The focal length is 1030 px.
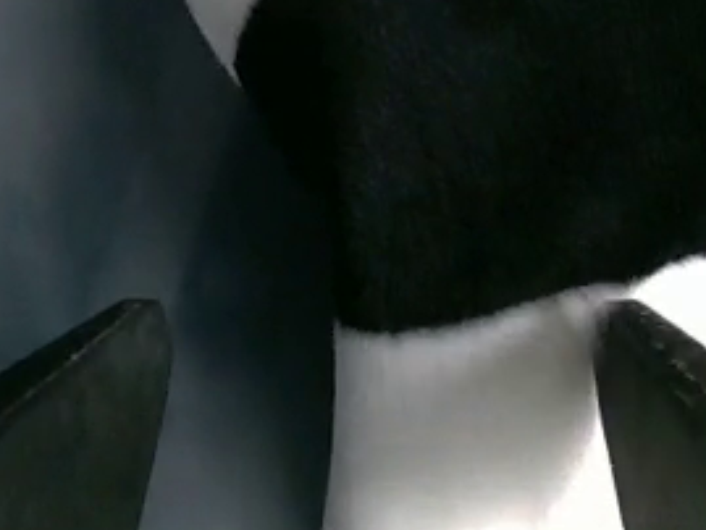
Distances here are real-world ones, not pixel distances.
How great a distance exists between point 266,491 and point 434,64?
12.9 cm

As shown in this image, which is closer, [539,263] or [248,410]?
[539,263]

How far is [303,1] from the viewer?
15.8 cm

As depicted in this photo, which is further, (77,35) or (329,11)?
(77,35)

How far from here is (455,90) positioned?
0.154 metres

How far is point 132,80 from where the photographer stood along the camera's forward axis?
0.237m

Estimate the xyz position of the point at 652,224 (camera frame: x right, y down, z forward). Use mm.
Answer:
(47, -6, 159)

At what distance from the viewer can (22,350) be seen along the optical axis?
23.2 centimetres

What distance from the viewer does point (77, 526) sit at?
11.5 cm

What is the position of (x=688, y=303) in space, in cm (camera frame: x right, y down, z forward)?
(5.6, 0.6, 16.8)

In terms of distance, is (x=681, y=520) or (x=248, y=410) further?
(x=248, y=410)

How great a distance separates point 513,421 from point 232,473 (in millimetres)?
103

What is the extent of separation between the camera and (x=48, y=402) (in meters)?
0.107

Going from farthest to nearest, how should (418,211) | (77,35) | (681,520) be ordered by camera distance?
(77,35)
(418,211)
(681,520)

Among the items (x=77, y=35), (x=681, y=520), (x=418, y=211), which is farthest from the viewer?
(x=77, y=35)

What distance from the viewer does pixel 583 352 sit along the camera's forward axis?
15.8 centimetres

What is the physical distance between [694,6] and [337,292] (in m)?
0.079

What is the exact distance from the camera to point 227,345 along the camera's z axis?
0.243 m

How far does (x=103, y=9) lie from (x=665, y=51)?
131mm

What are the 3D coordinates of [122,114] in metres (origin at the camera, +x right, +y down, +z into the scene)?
(-0.053, -0.035, 0.236)

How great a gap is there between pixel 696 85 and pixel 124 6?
133 millimetres

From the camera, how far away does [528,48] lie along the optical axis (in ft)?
0.519
